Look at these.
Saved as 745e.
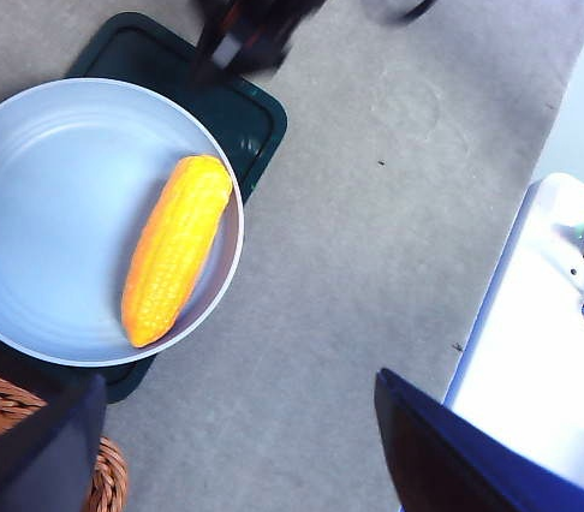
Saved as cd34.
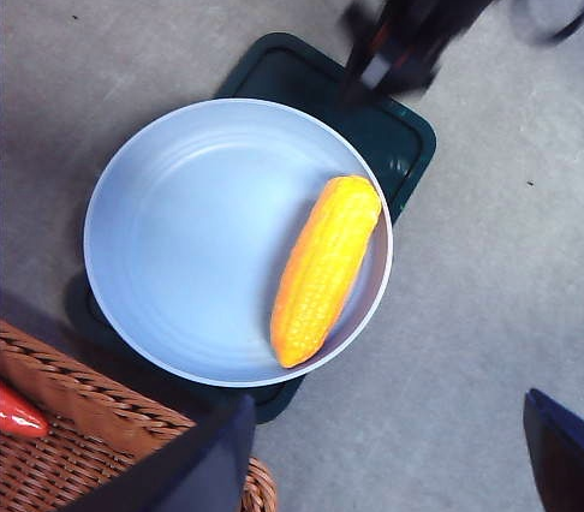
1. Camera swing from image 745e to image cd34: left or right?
left
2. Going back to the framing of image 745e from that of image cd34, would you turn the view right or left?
right
